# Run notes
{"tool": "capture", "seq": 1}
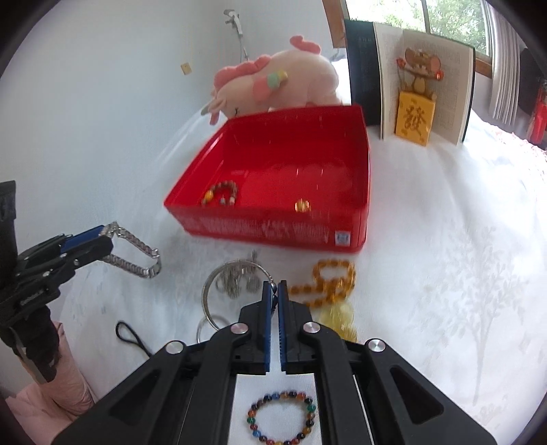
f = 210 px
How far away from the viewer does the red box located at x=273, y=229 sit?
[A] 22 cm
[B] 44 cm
A
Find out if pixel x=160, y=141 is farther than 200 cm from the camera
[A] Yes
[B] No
B
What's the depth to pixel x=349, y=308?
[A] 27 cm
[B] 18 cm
B
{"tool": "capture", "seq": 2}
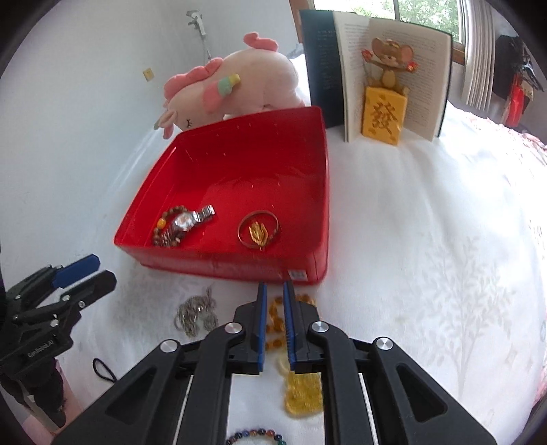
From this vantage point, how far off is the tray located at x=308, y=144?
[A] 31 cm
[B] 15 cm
A
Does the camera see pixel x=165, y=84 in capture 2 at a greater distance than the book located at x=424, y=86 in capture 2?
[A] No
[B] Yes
B
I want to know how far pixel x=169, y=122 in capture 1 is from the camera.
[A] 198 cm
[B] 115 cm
B
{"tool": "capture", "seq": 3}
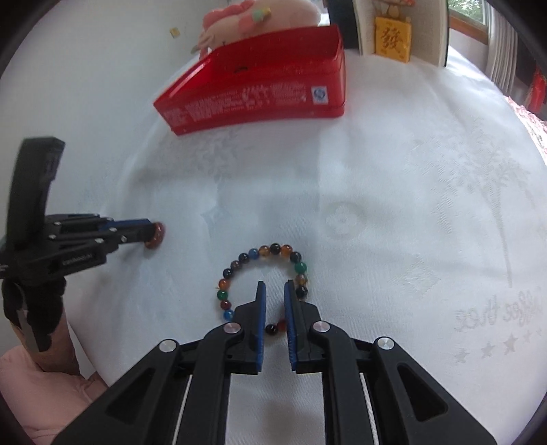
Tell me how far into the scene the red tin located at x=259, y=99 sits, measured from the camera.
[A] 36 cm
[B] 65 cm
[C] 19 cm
C
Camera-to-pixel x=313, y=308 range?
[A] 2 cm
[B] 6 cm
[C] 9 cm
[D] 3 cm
C
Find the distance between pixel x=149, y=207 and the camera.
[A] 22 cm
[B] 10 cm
A
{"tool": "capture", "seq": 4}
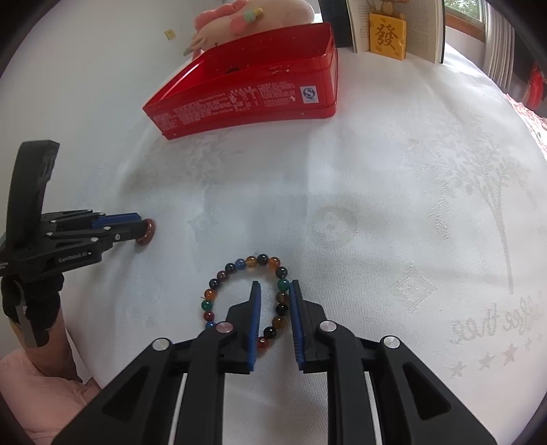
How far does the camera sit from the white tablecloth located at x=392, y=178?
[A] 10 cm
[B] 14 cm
B
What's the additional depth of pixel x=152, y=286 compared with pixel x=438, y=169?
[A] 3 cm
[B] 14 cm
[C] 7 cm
A
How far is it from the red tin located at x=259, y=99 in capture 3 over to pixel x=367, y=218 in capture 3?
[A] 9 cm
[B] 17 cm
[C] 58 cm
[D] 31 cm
B
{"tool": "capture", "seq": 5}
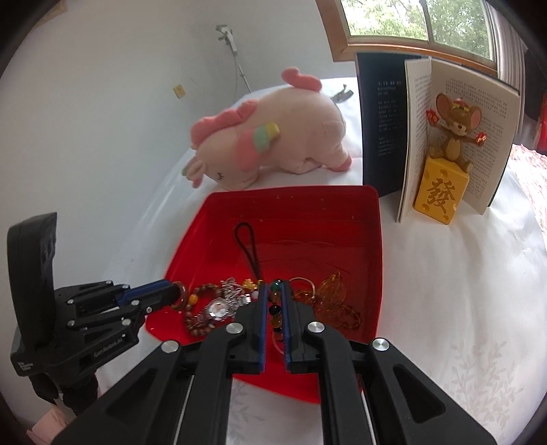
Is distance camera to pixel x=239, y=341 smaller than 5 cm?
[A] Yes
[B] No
B
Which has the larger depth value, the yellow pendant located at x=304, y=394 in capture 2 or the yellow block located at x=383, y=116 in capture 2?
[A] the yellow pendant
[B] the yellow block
B
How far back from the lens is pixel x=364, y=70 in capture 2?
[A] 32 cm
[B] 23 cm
B
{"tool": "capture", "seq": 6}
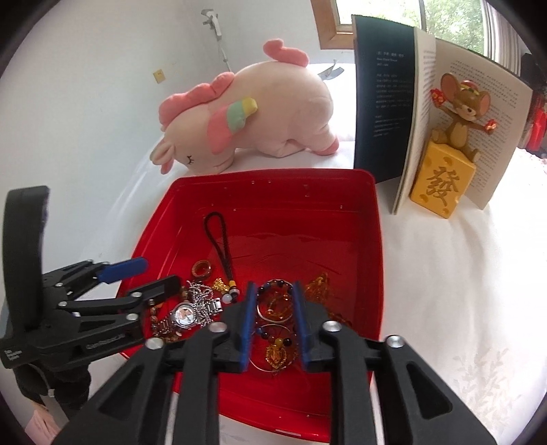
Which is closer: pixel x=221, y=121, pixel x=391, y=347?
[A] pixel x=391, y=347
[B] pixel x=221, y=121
A
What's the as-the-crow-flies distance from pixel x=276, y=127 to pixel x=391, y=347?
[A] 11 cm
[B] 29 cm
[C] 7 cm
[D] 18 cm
B
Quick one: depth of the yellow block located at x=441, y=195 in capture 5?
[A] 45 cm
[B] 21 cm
B
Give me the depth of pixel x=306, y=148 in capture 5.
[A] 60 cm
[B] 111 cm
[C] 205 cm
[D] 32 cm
D
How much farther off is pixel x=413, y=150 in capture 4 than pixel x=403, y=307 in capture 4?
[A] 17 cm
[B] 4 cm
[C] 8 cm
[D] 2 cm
B
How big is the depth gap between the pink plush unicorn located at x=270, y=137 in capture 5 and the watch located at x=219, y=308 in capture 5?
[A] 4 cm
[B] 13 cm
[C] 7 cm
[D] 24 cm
A
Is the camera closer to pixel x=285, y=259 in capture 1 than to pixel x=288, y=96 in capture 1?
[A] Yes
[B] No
A
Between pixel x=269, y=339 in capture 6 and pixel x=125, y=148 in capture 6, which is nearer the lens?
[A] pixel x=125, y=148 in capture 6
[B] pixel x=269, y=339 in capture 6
B
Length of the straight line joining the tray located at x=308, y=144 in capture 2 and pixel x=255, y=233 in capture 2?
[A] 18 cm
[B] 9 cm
A
